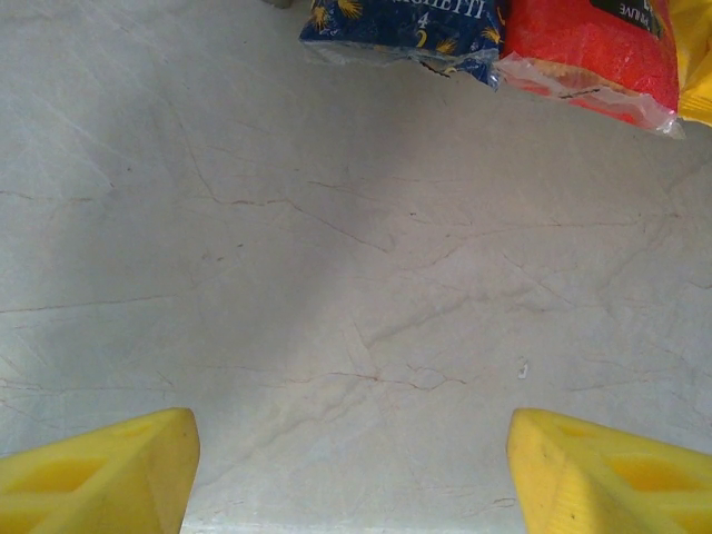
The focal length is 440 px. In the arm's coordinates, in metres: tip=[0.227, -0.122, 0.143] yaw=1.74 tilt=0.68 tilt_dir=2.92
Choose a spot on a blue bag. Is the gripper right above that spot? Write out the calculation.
Blue bag: at (451, 36)
Spot straight below the gripper: (275, 381)
Error right in the image ≈ 0.049 m
Error up in the image ≈ 0.130 m
Image right, in the arm's axes = (cos(yaw), sin(yaw)) = (cos(1.74), sin(1.74)) = (-0.168, 0.986)
Image up, in the arm's axes = (-sin(yaw), cos(yaw)) = (-0.986, -0.168)
Move = error right × image right + error up × image up = 0.049 × (-0.168, 0.986) + 0.130 × (-0.986, -0.168) = (-0.136, 0.026) m
Goal = tip + move = (0.227, -0.122) + (-0.136, 0.026) = (0.091, -0.096) m
Length of the move = √((-0.136)² + 0.026²) = 0.138 m
Lined up (within 0.02 m)? 0.138 ≥ 0.02, so no
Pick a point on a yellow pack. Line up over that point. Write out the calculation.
Yellow pack: at (693, 82)
Spot straight below the gripper: (275, 381)
Error right in the image ≈ 0.173 m
Error up in the image ≈ 0.134 m
Image right, in the arm's axes = (cos(yaw), sin(yaw)) = (cos(1.74), sin(1.74)) = (-0.168, 0.986)
Image up, in the arm's axes = (-sin(yaw), cos(yaw)) = (-0.986, -0.168)
Move = error right × image right + error up × image up = 0.173 × (-0.168, 0.986) + 0.134 × (-0.986, -0.168) = (-0.161, 0.148) m
Goal = tip + move = (0.227, -0.122) + (-0.161, 0.148) = (0.066, 0.026) m
Length of the move = √((-0.161)² + 0.148²) = 0.219 m
Lined up already (within 0.02 m)? 0.219 ≥ 0.02, so no
